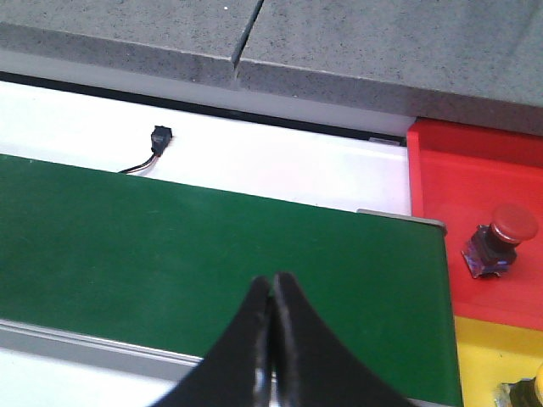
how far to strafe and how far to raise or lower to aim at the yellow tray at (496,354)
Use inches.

7.6 in right, 7.4 in down

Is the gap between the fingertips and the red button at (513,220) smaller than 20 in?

yes

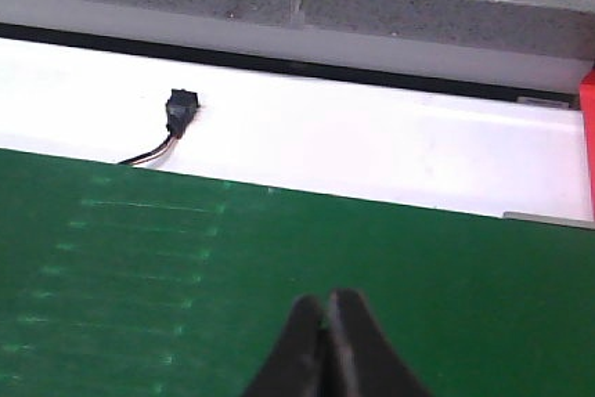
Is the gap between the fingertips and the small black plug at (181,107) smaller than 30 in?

yes

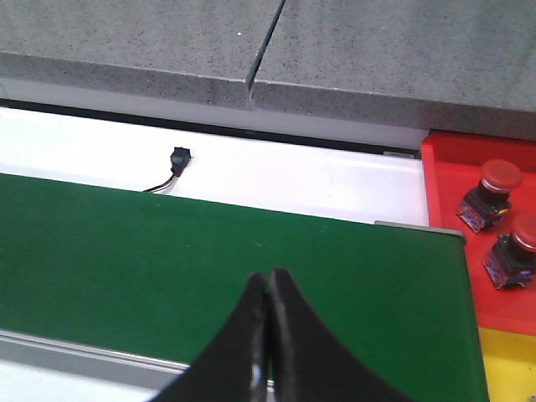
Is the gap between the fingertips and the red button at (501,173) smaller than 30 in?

yes

